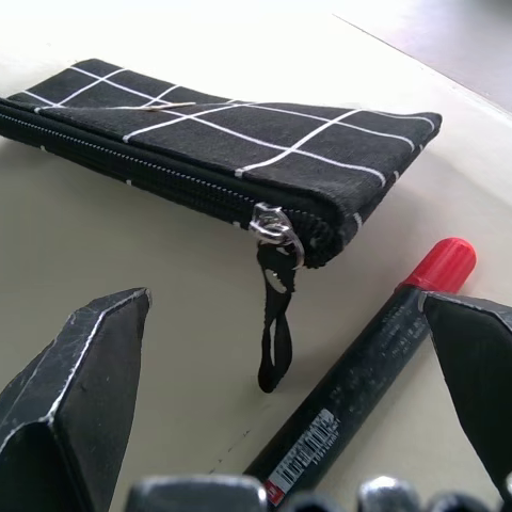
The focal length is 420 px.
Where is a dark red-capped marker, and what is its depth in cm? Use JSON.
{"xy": [366, 369], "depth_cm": 13.5}
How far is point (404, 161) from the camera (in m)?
0.138
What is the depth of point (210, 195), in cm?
11.2
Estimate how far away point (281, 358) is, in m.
0.140
